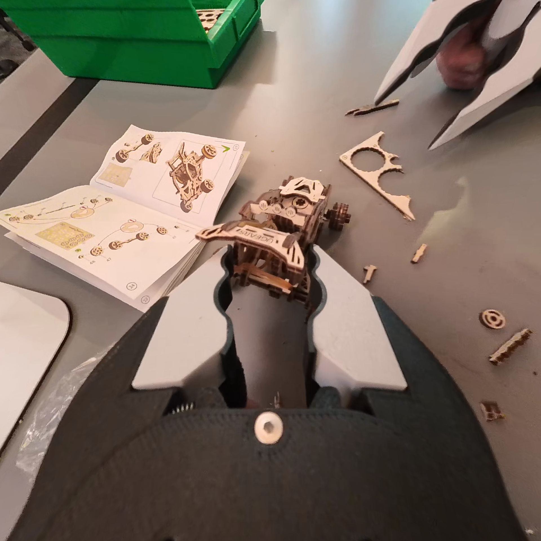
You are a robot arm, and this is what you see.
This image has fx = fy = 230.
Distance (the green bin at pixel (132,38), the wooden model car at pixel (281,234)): 34 cm
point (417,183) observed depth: 21 cm
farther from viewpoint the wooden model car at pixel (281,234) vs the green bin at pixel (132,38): the green bin
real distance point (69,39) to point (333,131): 36 cm
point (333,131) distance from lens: 24 cm
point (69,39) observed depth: 29 cm
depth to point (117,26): 26 cm
